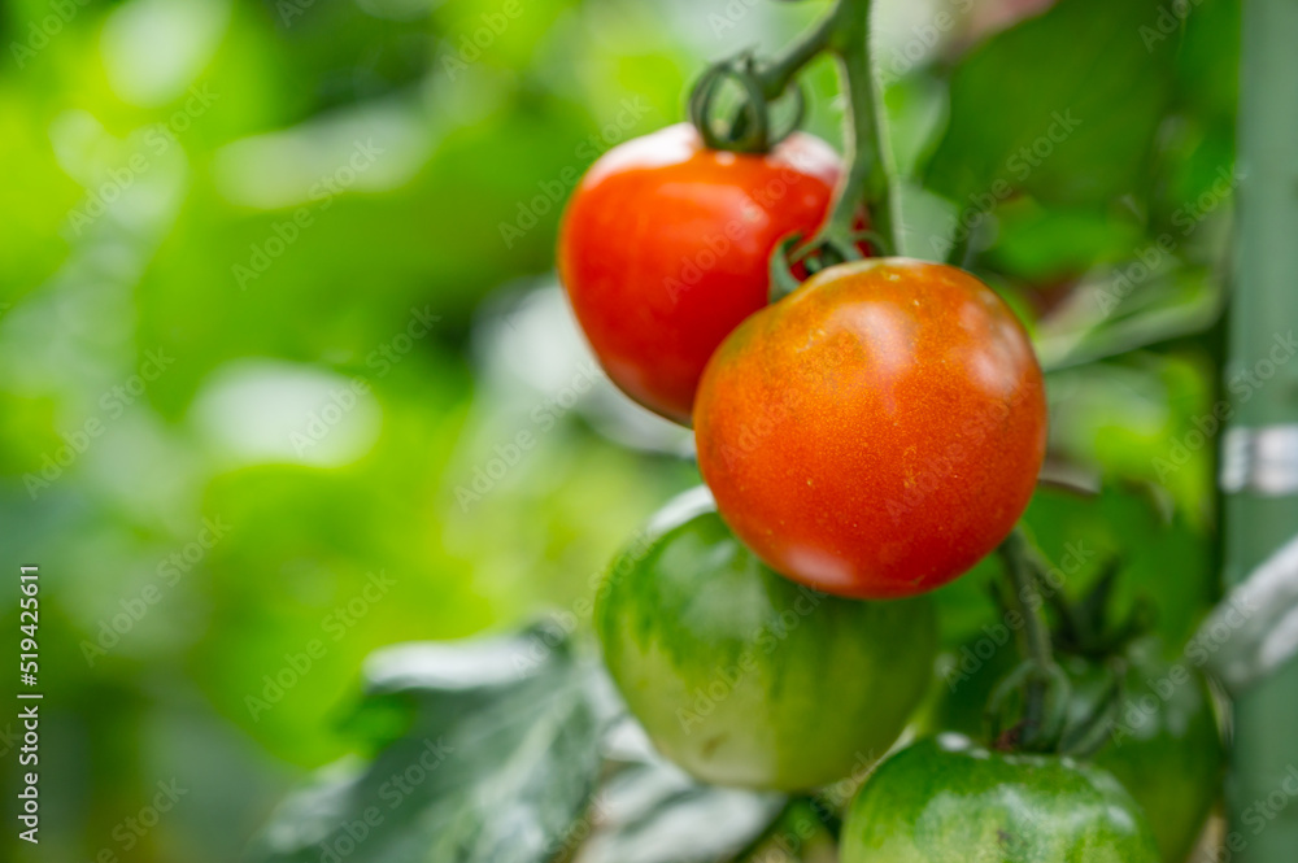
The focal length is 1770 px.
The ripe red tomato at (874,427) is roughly thirty-nine millimetres across.
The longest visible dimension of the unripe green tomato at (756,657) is forty-three millimetres.
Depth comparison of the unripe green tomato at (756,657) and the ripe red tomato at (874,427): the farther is the unripe green tomato.
